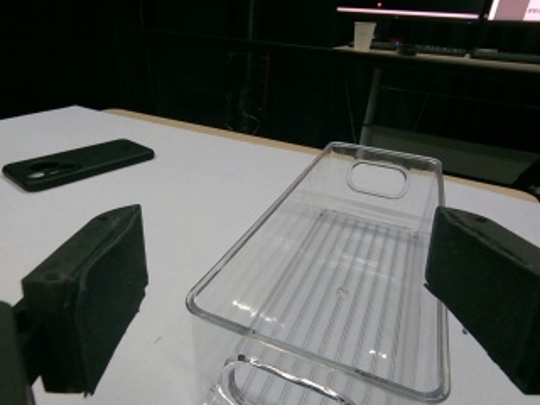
Estimate how far from the lens the phone seen at (78, 162) is. (Unit: centimeters) Roughly is fine. Answer in a sentence.
=> The phone seen at (78, 162) sits 43 centimeters from the camera.
Find the depth of the spot at (91, 323). (Unit: centimeters) Roughly is fine. Answer in a sentence.
=> The spot at (91, 323) sits 7 centimeters from the camera.
The bin seen at (338, 279) from the phone seen at (78, 162), distance in centimeters? Roughly is fine. Answer in a sentence.
=> The distance of the bin seen at (338, 279) from the phone seen at (78, 162) is about 33 centimeters.
What's farther from the viewpoint: the bin seen at (338, 279) or the spot at (179, 208)? Answer in a sentence.
=> Depth comparison of the bin seen at (338, 279) and the spot at (179, 208): the farther is the spot at (179, 208).
The spot at (277, 83) — depth in centimeters? Roughly is fine. Answer in a sentence.
=> The scene depth at the spot at (277, 83) is 208 centimeters.
How far is the spot at (122, 385) to the spot at (91, 323) in centimeters? Roughly is fine. Answer in a sentence.
=> The real-world distance between the spot at (122, 385) and the spot at (91, 323) is approximately 15 centimeters.
